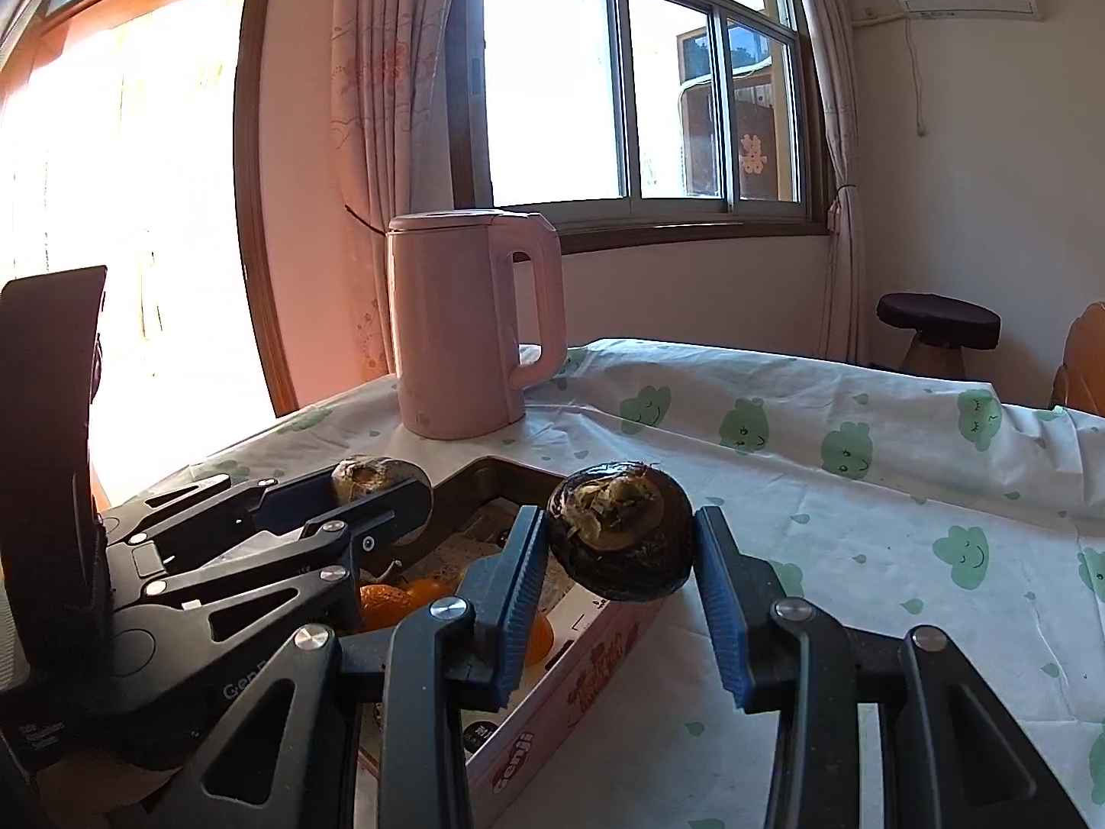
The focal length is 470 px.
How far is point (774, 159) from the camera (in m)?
1.93
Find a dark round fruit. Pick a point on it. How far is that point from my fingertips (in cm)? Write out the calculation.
Where the fingertips would meet: pixel (619, 526), depth ≈ 12.9 cm
Dark round fruit: pixel (623, 533), depth ≈ 10.3 cm
Ahead = object depth - fingertip depth = 10.3 - 12.9 = -2.6 cm
Right of the fingertips ≈ 0.1 cm
Down from the fingertips ≈ -0.6 cm
Total distance = √(ahead² + right² + down²) = √((-2.6)² + 0.1² + (-0.6)²) = 2.7 cm
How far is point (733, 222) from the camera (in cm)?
167.7
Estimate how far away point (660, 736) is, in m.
0.16
